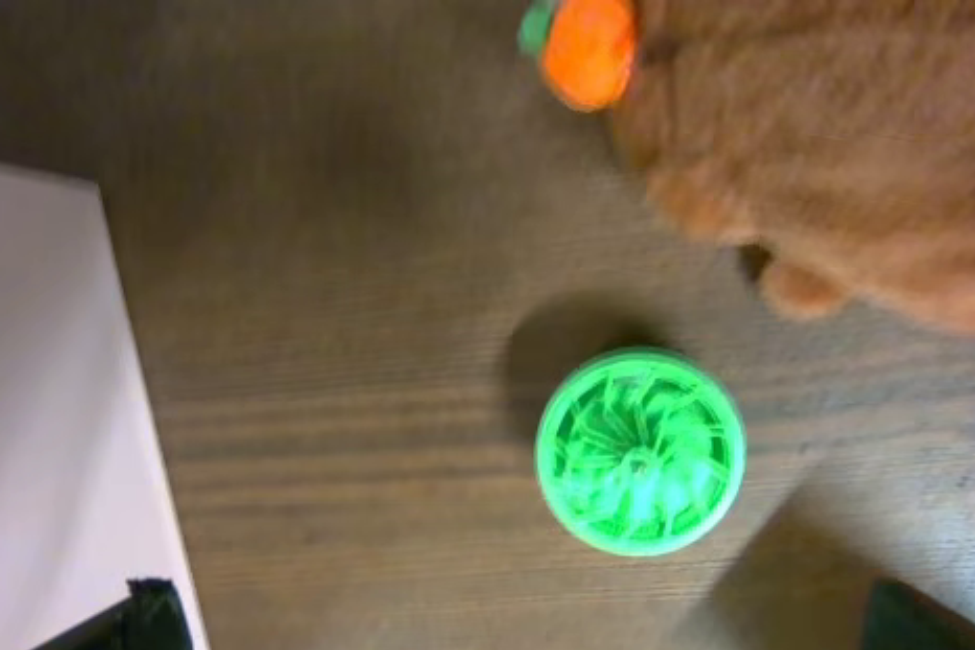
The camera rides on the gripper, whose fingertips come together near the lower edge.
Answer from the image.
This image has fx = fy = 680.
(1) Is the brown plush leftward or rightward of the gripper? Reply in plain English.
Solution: Looks like right.
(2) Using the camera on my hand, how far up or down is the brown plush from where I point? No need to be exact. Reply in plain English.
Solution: 6 centimeters up.
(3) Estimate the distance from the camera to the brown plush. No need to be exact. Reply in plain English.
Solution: 10 centimeters or so.
